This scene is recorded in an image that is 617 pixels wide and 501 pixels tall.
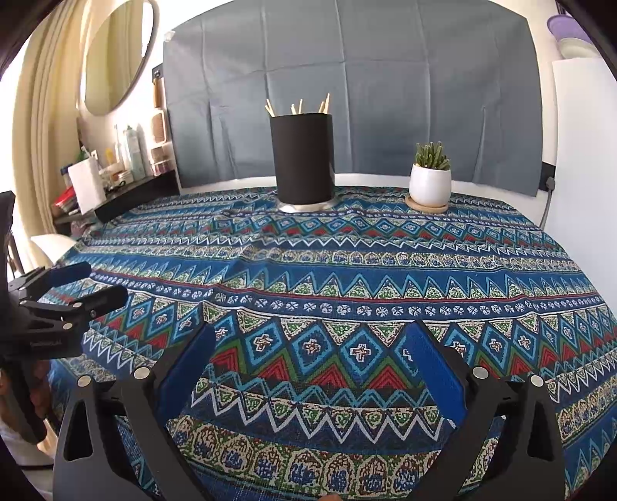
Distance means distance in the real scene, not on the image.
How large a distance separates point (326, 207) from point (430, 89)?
422 millimetres

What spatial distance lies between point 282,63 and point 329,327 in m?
0.63

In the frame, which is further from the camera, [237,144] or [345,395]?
[237,144]

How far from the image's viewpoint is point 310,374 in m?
0.14

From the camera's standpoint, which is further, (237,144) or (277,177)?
(237,144)

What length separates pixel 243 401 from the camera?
0.410 feet

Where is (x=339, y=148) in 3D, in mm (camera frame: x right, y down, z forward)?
(81, -276, 561)

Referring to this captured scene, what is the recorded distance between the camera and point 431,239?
0.28 metres

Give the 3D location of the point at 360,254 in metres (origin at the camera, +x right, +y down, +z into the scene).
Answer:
(0.059, -0.002, 0.264)

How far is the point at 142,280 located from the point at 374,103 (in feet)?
1.95

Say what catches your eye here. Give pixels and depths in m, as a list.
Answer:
- white ceramic pot [429,185]: 0.346 m

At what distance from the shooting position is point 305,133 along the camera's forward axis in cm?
33.3

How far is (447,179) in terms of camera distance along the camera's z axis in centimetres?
33.3

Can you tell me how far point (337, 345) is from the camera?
6.38 inches

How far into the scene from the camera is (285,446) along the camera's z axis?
0.10 metres

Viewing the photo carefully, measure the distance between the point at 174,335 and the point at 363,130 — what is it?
57.5 cm

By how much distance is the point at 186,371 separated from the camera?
0.07m

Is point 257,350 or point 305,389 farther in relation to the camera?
point 257,350
